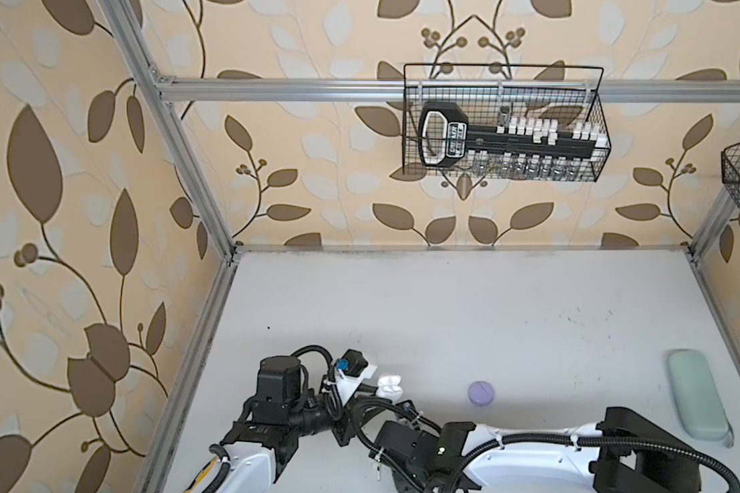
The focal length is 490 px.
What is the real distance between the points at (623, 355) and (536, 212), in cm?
38.7
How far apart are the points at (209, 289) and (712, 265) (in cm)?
125.0
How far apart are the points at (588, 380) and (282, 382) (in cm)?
61.5
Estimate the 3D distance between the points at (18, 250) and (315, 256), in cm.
62.6
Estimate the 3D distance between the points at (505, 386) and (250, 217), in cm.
73.5
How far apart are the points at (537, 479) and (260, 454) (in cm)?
32.4
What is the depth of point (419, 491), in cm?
65.7
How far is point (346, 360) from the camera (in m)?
0.72
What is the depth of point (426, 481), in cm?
64.1
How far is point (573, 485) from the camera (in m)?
0.51
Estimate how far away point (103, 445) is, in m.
0.82
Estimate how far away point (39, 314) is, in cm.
68.9
